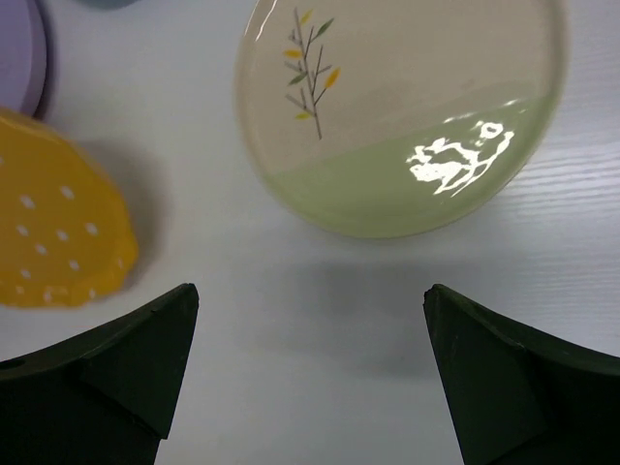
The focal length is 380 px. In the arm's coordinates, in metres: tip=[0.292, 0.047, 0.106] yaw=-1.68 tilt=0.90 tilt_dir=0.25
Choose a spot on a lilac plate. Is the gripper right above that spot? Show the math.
Lilac plate: pixel (22, 34)
Where the gripper would land: (383, 262)
Error right in the picture ≈ -0.355 m
Error up in the picture ≈ 0.217 m
Picture right, in the arm's axes = (cos(yaw), sin(yaw)) = (cos(-1.68), sin(-1.68)) = (-0.109, -0.994)
Picture up, in the arm's axes = (-sin(yaw), cos(yaw)) = (0.994, -0.109)
Move = error right × picture right + error up × picture up = -0.355 × (-0.109, -0.994) + 0.217 × (0.994, -0.109) = (0.254, 0.329) m
Target = tip + move = (0.292, 0.047) + (0.254, 0.329) = (0.546, 0.376) m
Distance to move = √(0.254² + 0.329²) = 0.416 m
Lined up (within 0.02 m)? 0.416 ≥ 0.02, so no
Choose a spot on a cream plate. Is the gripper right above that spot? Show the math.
Cream plate: pixel (390, 113)
Where the gripper would land: (383, 262)
Error right in the picture ≈ 0.007 m
Error up in the picture ≈ 0.097 m
Picture right, in the arm's axes = (cos(yaw), sin(yaw)) = (cos(-1.68), sin(-1.68)) = (-0.109, -0.994)
Picture up, in the arm's axes = (-sin(yaw), cos(yaw)) = (0.994, -0.109)
Move = error right × picture right + error up × picture up = 0.007 × (-0.109, -0.994) + 0.097 × (0.994, -0.109) = (0.096, -0.018) m
Target = tip + move = (0.292, 0.047) + (0.096, -0.018) = (0.388, 0.029) m
Distance to move = √(0.096² + (-0.018)²) = 0.098 m
Lined up (within 0.02 m)? 0.098 ≥ 0.02, so no
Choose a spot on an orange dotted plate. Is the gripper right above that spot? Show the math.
Orange dotted plate: pixel (68, 242)
Where the gripper would land: (383, 262)
Error right in the picture ≈ -0.238 m
Error up in the picture ≈ 0.014 m
Picture right, in the arm's axes = (cos(yaw), sin(yaw)) = (cos(-1.68), sin(-1.68)) = (-0.109, -0.994)
Picture up, in the arm's axes = (-sin(yaw), cos(yaw)) = (0.994, -0.109)
Move = error right × picture right + error up × picture up = -0.238 × (-0.109, -0.994) + 0.014 × (0.994, -0.109) = (0.040, 0.235) m
Target = tip + move = (0.292, 0.047) + (0.040, 0.235) = (0.332, 0.282) m
Distance to move = √(0.040² + 0.235²) = 0.238 m
Lined up (within 0.02 m)? 0.238 ≥ 0.02, so no
